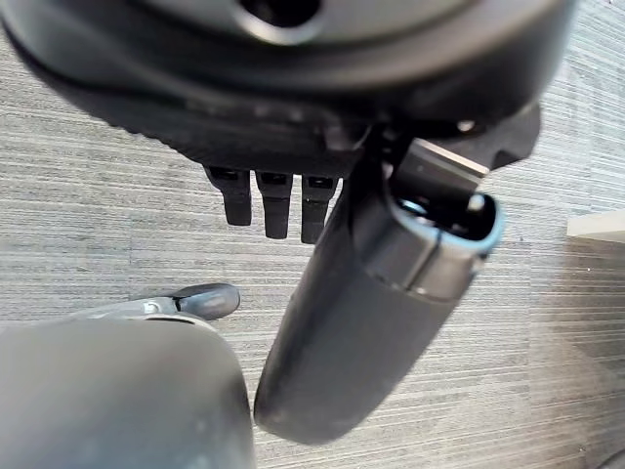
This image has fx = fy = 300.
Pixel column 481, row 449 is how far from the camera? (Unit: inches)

30.1

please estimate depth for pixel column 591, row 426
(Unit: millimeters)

859

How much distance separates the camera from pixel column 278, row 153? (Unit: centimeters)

7.2

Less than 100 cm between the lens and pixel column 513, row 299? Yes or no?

Yes

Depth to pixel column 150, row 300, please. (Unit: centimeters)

54.5

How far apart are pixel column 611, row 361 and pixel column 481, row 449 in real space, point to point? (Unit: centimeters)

52.1

